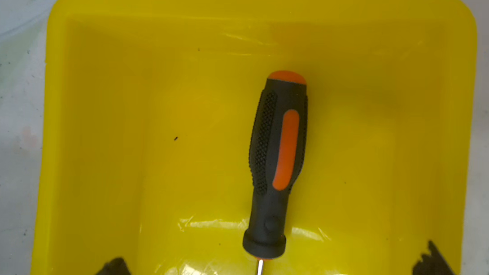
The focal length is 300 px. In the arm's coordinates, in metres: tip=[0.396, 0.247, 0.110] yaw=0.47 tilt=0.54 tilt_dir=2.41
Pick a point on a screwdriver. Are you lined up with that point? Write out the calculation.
Screwdriver: pixel (277, 153)
Spot straight below the gripper: (302, 192)
Offset right in the picture ≈ -0.011 m
Offset up in the picture ≈ 0.026 m
Picture right, in the arm's axes = (cos(yaw), sin(yaw)) = (cos(0.47), sin(0.47)) = (0.892, 0.453)
Picture up, in the arm's axes = (-sin(yaw), cos(yaw)) = (-0.453, 0.892)
Move = offset right × picture right + offset up × picture up = -0.011 × (0.892, 0.453) + 0.026 × (-0.453, 0.892) = (-0.022, 0.018) m
New position = tip + move = (0.396, 0.247) + (-0.022, 0.018) = (0.374, 0.265) m
Distance to move = √((-0.022)² + 0.018²) = 0.028 m
Lined up (within 0.02 m)? 0.028 ≥ 0.02, so no
